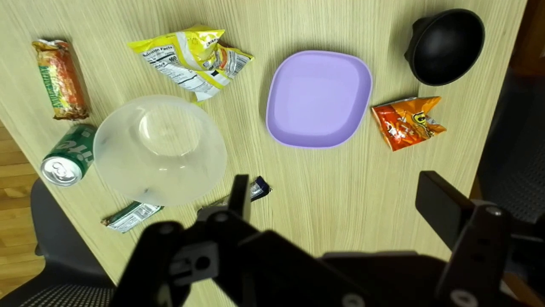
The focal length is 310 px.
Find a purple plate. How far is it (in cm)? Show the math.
Location: (322, 82)
Opposite edges: (269, 93), (366, 107)
Size in pixels = sqrt((366 - 269)^2 + (107 - 93)^2) = 98 px
Real size ≈ 18.2 cm
Distance from the camera = focal length * real size / size in pixels = 310 * 18.2 / 98 = 57.6 cm
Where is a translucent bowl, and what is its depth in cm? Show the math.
Location: (159, 150)
Opposite edges: (159, 95), (159, 205)
Size in pixels = 205 - 95 = 110 px
Real size ≈ 19.2 cm
Distance from the camera = focal length * real size / size in pixels = 310 * 19.2 / 110 = 54.1 cm
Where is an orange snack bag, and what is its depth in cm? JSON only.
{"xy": [407, 126], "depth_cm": 59.7}
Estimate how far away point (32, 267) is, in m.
1.651
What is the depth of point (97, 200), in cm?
61.8
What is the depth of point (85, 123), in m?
0.531
